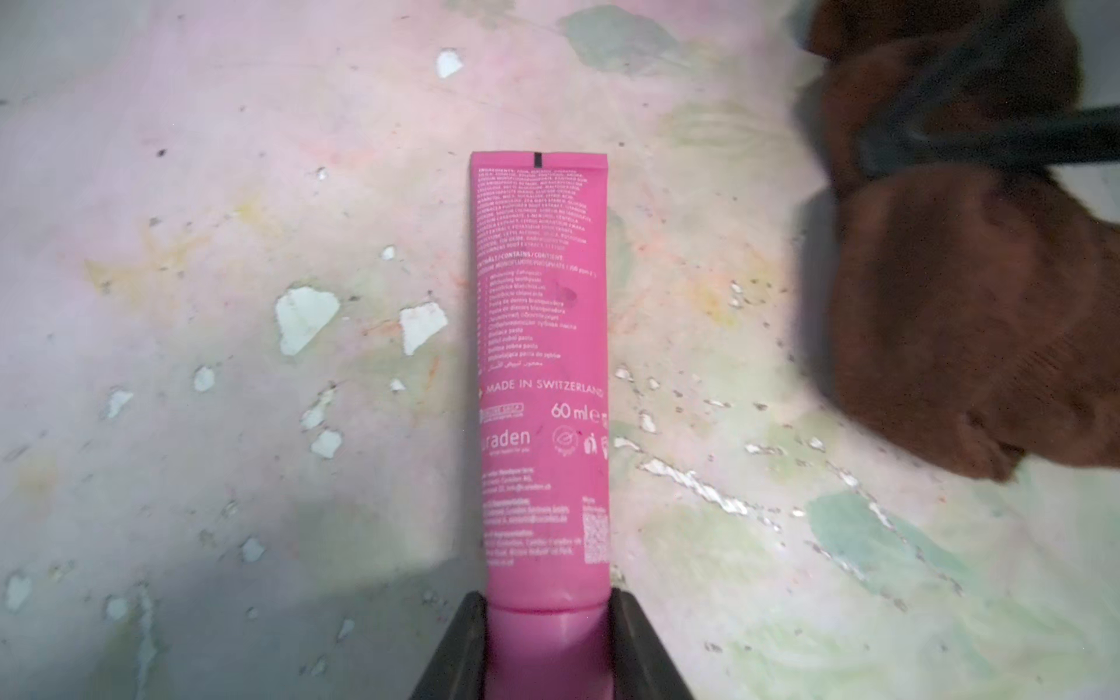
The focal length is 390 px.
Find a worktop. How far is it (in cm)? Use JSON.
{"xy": [242, 242], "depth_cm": 12.0}
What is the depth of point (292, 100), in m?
0.13
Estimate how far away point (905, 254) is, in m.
0.11
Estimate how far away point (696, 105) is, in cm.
14.0
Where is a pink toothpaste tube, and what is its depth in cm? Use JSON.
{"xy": [542, 375], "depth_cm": 9.6}
